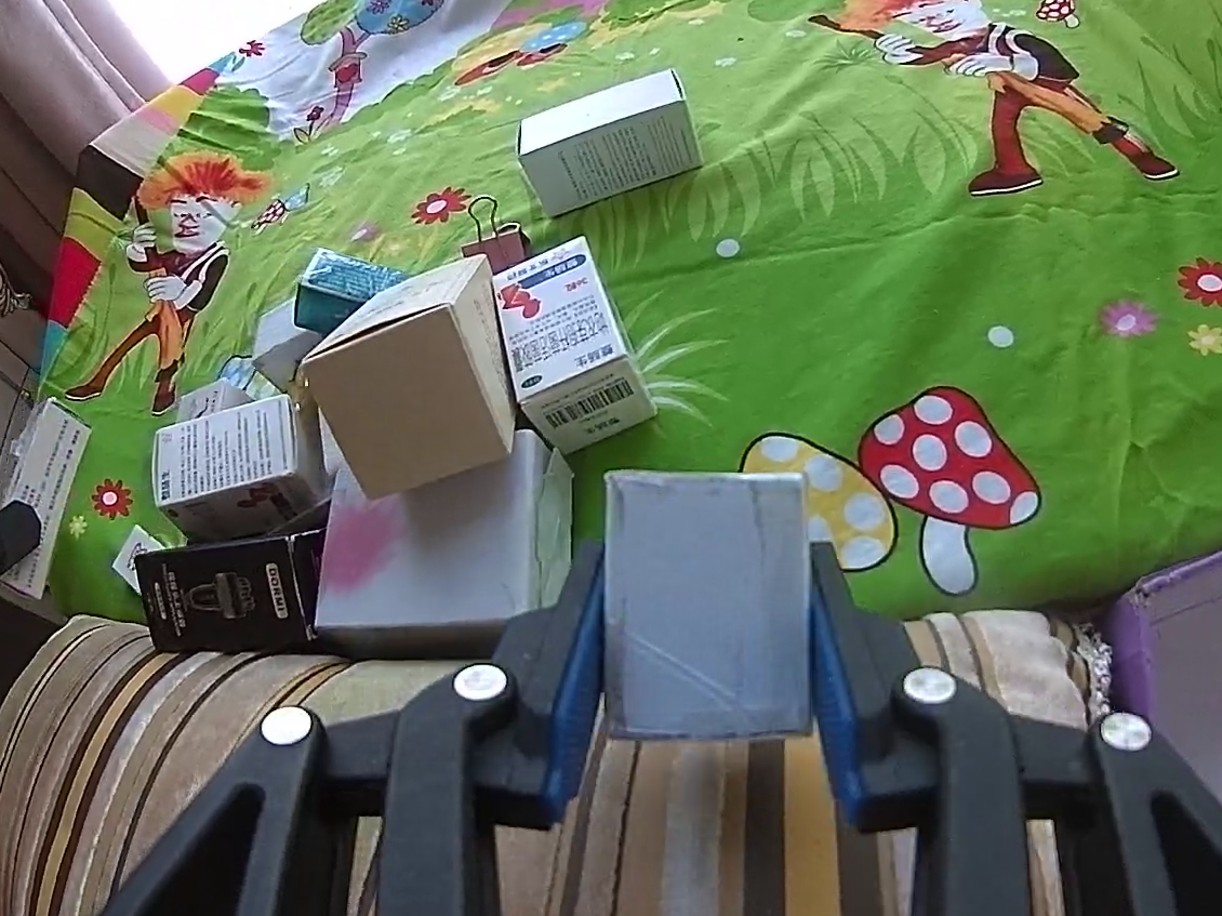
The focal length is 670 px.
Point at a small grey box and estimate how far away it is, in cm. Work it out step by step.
Pixel: (707, 572)
Edge pixels: (605, 605), (808, 605)
Size in pixels = 808 − 605 = 203 px
Real size ≈ 3.2 cm
Depth = focal length × real size / size in pixels = 670 × 3.2 / 203 = 10.6 cm
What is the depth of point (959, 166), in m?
0.284
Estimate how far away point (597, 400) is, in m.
0.224
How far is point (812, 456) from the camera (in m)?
0.223
